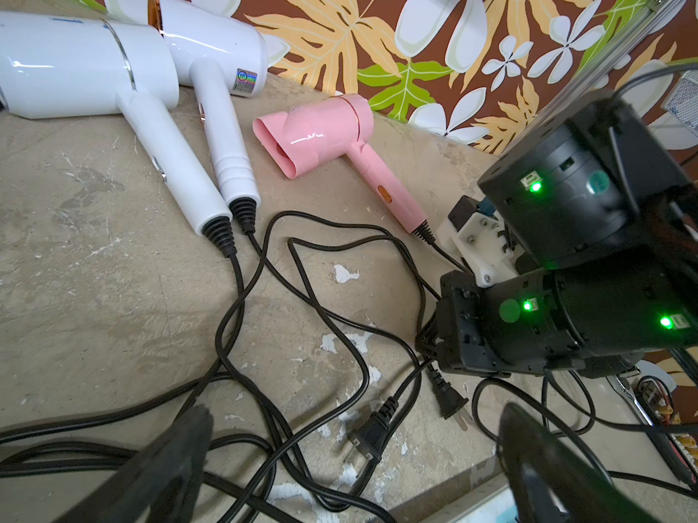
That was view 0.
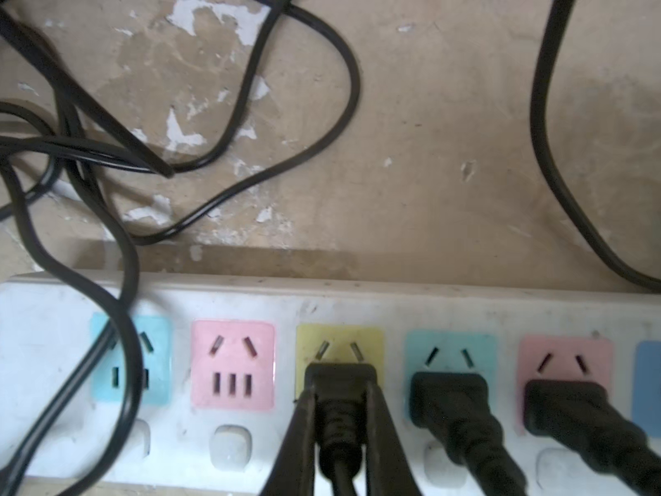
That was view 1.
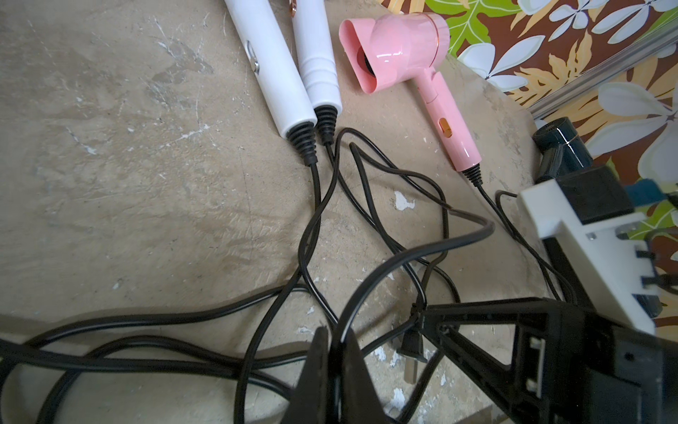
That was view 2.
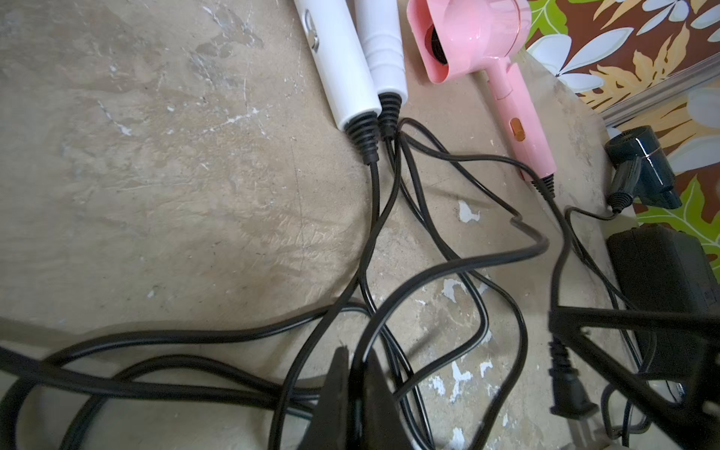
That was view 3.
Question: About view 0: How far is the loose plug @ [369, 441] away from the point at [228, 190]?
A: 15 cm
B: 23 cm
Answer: B

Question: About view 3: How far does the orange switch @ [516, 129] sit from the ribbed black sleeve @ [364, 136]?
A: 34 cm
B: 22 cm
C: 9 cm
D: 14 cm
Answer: B

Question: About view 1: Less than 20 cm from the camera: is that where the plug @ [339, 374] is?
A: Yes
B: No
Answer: A

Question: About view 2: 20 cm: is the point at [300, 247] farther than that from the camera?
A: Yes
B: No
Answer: B

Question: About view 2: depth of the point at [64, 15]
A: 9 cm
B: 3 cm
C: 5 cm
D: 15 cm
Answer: D

